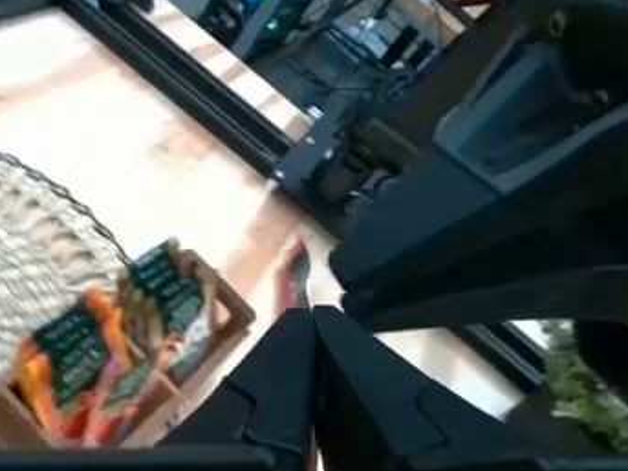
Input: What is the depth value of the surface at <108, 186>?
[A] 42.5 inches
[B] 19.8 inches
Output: B
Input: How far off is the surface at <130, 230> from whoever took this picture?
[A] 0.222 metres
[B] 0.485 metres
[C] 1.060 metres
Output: B
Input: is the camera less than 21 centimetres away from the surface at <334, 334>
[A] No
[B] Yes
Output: B
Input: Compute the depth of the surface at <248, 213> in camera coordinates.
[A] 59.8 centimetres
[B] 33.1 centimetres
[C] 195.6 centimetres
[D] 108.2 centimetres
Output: A
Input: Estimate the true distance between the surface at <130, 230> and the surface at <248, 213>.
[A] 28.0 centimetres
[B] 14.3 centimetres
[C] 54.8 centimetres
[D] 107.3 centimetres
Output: B
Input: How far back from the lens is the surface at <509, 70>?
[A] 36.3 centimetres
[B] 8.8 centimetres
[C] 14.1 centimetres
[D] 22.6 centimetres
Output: C
